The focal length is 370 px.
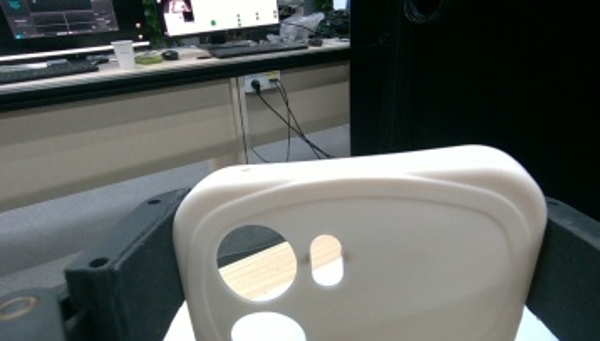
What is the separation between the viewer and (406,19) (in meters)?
1.255

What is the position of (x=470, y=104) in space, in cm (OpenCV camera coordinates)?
(56.4, -21.6, 118.4)

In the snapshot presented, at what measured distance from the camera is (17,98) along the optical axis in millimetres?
870

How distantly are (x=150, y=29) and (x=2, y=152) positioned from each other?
2.607 feet

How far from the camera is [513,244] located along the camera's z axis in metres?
0.077

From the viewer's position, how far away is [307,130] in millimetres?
1862

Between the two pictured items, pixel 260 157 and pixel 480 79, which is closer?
pixel 480 79

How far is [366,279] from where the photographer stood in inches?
3.17

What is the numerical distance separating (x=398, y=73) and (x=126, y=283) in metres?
1.389

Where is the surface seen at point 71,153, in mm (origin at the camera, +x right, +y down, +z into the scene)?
(-849, -61, 1383)

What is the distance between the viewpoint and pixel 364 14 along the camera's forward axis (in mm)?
1261

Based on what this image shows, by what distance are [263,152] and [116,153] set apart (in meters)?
1.028

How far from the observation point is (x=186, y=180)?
225.2cm

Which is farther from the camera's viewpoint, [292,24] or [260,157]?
[260,157]

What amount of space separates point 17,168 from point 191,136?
618 millimetres

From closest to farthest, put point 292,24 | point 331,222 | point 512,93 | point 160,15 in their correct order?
point 331,222 < point 512,93 < point 160,15 < point 292,24

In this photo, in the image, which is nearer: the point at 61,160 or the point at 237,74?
the point at 237,74

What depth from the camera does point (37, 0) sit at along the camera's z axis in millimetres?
1478

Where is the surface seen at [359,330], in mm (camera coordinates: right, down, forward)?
(14, 38, 85)

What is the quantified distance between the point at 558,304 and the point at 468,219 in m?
0.028

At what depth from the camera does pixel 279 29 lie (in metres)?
1.983

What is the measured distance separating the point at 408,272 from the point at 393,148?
143.9 centimetres

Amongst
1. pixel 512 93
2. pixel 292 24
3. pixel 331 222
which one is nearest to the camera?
pixel 331 222
